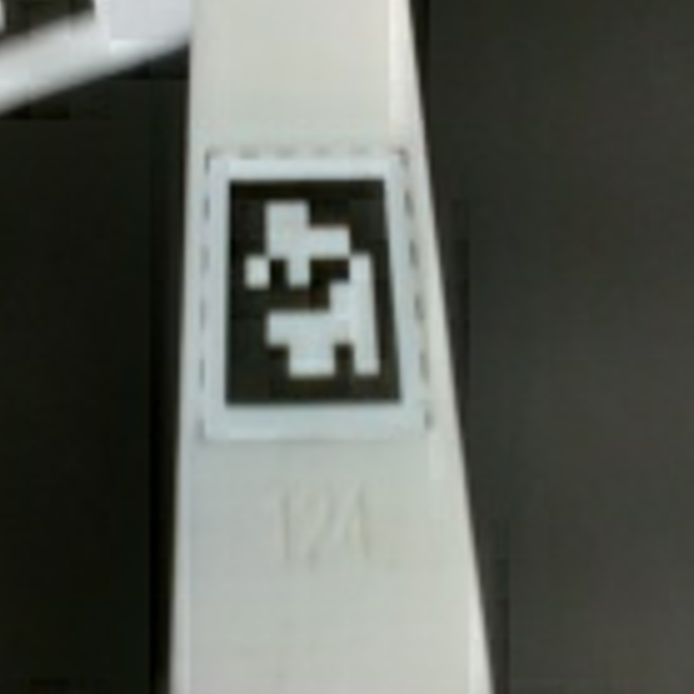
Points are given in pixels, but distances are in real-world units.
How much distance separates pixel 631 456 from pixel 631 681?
0.032 metres

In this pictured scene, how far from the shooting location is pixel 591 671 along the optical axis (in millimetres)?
180

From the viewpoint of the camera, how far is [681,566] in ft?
0.625

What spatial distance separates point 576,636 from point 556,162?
0.076 meters

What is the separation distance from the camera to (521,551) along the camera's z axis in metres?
0.186

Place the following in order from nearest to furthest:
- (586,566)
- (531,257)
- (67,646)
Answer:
(67,646) → (586,566) → (531,257)

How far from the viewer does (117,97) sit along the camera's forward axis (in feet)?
0.685

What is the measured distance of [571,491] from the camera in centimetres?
19.2

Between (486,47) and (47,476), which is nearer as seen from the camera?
(47,476)

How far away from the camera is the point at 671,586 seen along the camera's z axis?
189 mm

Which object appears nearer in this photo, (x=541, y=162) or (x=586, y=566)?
(x=586, y=566)

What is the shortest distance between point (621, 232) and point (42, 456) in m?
0.152

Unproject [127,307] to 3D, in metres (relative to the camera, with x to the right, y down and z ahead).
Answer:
(-0.054, -0.006, 0.191)

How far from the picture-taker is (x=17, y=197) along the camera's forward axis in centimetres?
19.6

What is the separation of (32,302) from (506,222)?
0.401 feet

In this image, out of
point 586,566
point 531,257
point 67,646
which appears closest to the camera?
point 67,646

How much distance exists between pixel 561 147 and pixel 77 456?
0.449ft

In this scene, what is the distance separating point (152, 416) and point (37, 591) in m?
0.034

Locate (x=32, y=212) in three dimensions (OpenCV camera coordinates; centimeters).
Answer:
(-8.0, -1.9, 19.5)

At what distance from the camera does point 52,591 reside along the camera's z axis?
0.168 metres

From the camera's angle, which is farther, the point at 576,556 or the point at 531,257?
the point at 531,257

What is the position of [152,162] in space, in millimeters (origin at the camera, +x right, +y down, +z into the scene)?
(-51, -27, 204)

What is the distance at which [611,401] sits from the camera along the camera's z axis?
0.660ft
